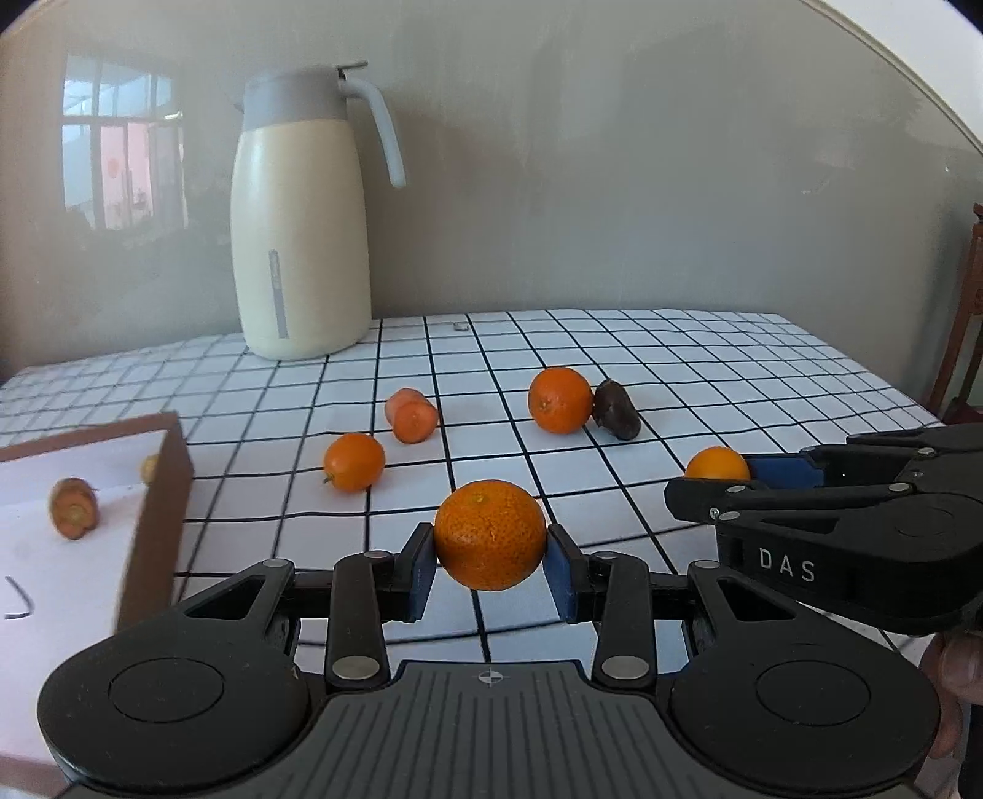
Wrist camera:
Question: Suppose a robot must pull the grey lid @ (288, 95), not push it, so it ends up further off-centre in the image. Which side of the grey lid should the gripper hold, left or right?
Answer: left

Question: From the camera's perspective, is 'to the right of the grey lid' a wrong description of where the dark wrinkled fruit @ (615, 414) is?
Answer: no

